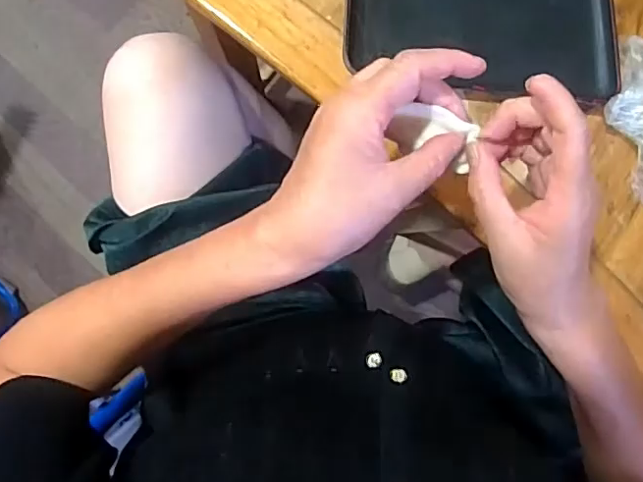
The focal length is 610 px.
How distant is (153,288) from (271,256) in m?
0.075

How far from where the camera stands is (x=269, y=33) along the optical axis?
0.444 m

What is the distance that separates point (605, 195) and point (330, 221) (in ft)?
0.903

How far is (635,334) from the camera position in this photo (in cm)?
46.1

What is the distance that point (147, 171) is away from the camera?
0.524 meters

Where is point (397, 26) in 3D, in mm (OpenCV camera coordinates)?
(61, -166, 449)

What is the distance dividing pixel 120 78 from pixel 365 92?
1.034ft

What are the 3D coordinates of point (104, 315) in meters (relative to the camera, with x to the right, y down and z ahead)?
(-0.129, 0.045, 0.344)

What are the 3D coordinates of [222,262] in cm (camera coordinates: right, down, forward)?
(-5.3, 1.2, 32.3)

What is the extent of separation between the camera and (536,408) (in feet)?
1.723

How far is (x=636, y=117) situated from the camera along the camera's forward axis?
43.5 cm

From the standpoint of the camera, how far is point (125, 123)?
1.716ft

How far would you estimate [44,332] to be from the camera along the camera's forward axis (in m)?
0.353

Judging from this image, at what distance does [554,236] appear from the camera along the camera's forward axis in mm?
302

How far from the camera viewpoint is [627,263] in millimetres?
459
